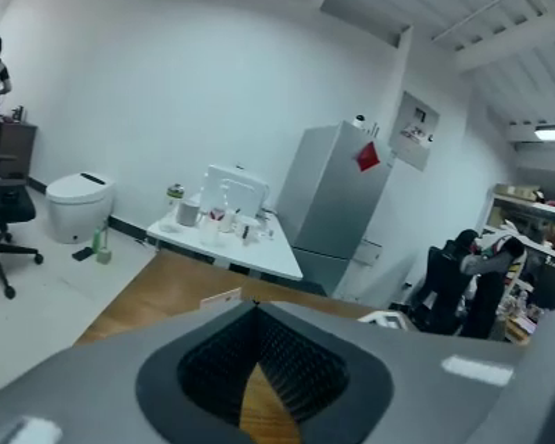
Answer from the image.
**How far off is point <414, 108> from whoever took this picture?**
The camera is separated from point <414, 108> by 158 cm.

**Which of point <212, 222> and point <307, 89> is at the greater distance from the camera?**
In this photo, of point <212, 222> and point <307, 89>, the more distant one is point <307, 89>.

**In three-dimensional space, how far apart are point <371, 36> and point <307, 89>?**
Straight-line distance, point <371, 36> to point <307, 89>: 90 cm.

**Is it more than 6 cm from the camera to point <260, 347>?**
Yes.

